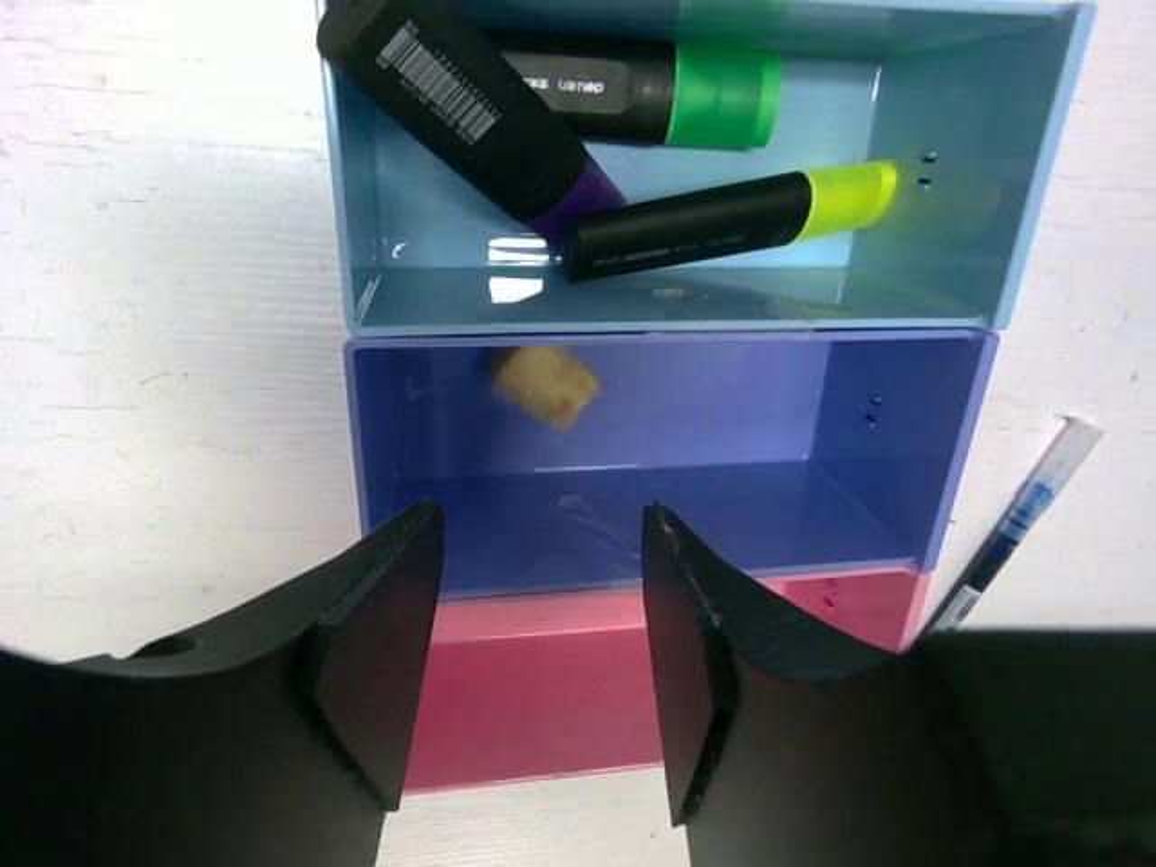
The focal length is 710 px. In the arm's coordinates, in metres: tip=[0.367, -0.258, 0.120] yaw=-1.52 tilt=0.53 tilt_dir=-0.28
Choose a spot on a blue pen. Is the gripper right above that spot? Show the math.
Blue pen: pixel (1073, 443)
Going straight down, the gripper lands at: (497, 384)
Gap right in the image: about 0.240 m
Gap up in the image: about -0.040 m
Image right, in the arm's axes = (cos(yaw), sin(yaw)) = (cos(-1.52), sin(-1.52)) = (0.051, -0.999)
Image up, in the arm's axes = (-sin(yaw), cos(yaw)) = (0.999, 0.051)
Move = gap right * image right + gap up * image up = 0.240 * (0.051, -0.999) + (-0.040) * (0.999, 0.051) = (-0.028, -0.242) m
Target = tip + move = (0.367, -0.258) + (-0.028, -0.242) = (0.339, -0.500) m
Distance to move = sqrt((-0.028)^2 + (-0.242)^2) = 0.244 m
Lined up (within 0.02 m)? 0.244 >= 0.02, so no
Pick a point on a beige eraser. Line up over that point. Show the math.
Beige eraser: pixel (548, 380)
Going straight down, the gripper lands at: (497, 384)
Gap right in the image: about 0.017 m
Gap up in the image: about 0.001 m
Image right, in the arm's axes = (cos(yaw), sin(yaw)) = (cos(-1.52), sin(-1.52)) = (0.051, -0.999)
Image up, in the arm's axes = (-sin(yaw), cos(yaw)) = (0.999, 0.051)
Move = gap right * image right + gap up * image up = 0.017 * (0.051, -0.999) + 0.001 * (0.999, 0.051) = (0.002, -0.017) m
Target = tip + move = (0.367, -0.258) + (0.002, -0.017) = (0.369, -0.275) m
Distance to move = sqrt(0.002^2 + (-0.017)^2) = 0.017 m
Lined up already (within 0.02 m)? 0.017 < 0.02, so yes
